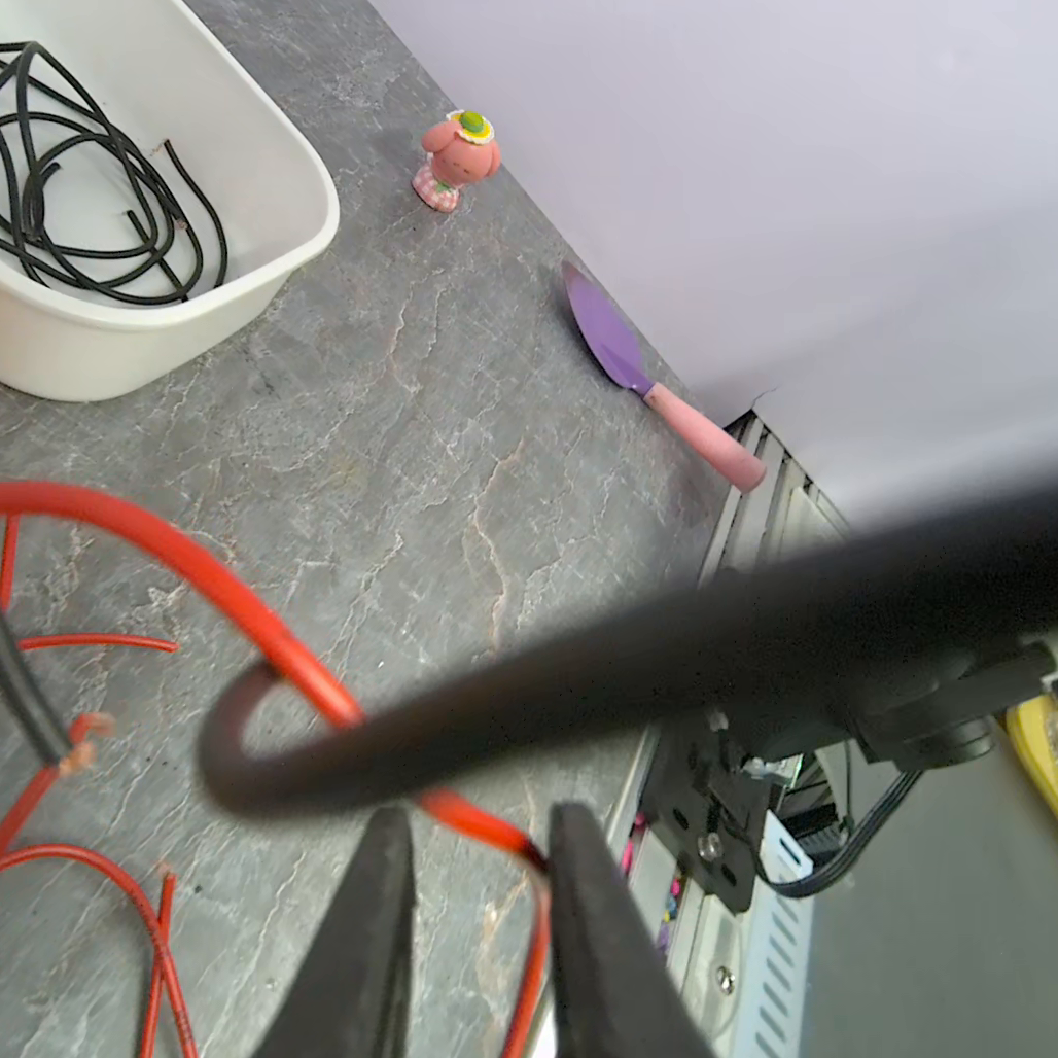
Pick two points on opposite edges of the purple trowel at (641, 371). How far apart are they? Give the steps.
Physical span ≈ 19.2 cm
Edges: (567, 292), (751, 489)
Span in pixels = √((751 - 567)² + (489 - 292)²) = 270 px
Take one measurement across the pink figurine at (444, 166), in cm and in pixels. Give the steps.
Physical span ≈ 6.4 cm
Edges: (417, 192), (490, 125)
Span in pixels = √((490 - 417)² + (192 - 125)²) = 99 px
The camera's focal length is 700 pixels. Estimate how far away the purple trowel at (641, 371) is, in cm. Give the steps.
Distance = focal length · physical span / span in pixels = 700 · 19.2 / 270 = 49.8 cm
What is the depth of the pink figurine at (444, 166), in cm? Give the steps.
Distance = focal length · physical span / span in pixels = 700 · 6.4 / 99 = 45.3 cm
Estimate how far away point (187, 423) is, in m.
0.288
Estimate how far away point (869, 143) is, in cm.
52.1
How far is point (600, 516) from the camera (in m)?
0.427
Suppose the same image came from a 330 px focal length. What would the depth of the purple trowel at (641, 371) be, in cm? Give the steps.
Distance = focal length · physical span / span in pixels = 330 · 19.2 / 270 = 23.5 cm
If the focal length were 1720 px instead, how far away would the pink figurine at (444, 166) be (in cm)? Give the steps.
Distance = focal length · physical span / span in pixels = 1720 · 6.4 / 99 = 111.2 cm
